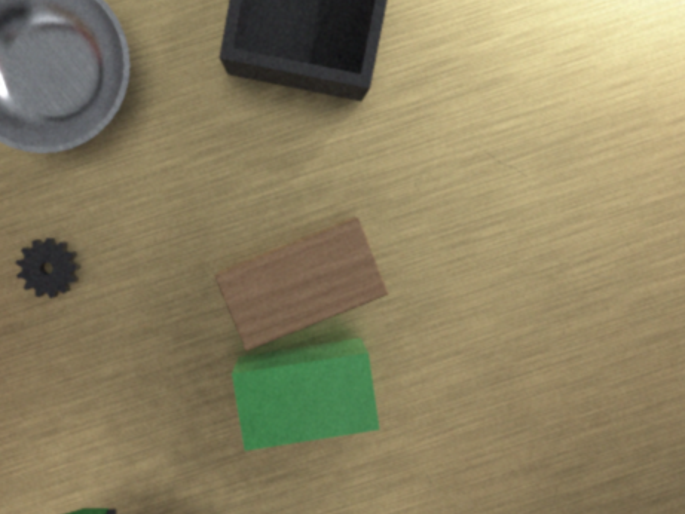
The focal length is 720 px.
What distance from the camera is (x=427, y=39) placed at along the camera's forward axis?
0.406m

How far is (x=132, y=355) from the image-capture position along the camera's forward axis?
40.7cm

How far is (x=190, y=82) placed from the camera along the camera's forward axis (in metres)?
0.399

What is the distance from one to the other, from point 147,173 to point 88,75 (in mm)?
61

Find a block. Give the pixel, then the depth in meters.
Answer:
[305,394], 0.371 meters

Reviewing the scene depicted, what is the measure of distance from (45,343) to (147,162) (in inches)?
4.69

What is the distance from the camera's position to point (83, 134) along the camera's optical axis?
0.375m

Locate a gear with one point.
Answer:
(40, 275)

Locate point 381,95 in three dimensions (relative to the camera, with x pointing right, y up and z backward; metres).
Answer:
(0.021, 0.090, -0.406)

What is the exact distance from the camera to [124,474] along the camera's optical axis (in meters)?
0.412

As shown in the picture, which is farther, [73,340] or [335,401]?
[73,340]

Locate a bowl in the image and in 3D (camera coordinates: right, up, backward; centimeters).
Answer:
(39, 61), at (-16.5, 10.7, -38.9)

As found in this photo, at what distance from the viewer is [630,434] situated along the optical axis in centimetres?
43.0

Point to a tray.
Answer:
[309,2]

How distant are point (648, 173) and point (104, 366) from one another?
0.330 metres

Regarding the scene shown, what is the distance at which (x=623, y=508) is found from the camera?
17.04 inches

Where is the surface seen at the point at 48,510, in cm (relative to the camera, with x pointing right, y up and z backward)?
(-17.2, -14.8, -41.0)

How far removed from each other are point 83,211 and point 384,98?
180mm

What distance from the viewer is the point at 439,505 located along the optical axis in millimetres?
425
